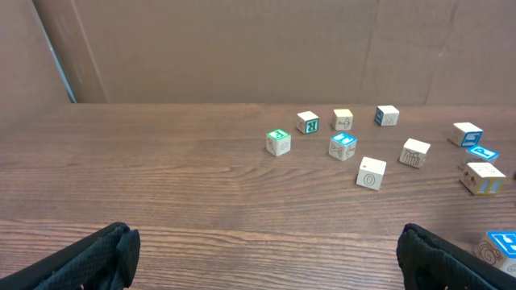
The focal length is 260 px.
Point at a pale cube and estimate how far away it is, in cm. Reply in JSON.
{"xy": [372, 170], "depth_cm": 34.2}
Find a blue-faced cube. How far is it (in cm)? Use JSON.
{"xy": [343, 141], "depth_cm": 40.3}
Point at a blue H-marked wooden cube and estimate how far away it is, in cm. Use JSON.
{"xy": [388, 113], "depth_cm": 48.6}
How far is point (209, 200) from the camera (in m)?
0.34
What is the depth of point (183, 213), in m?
0.33
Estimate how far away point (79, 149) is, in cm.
46.5
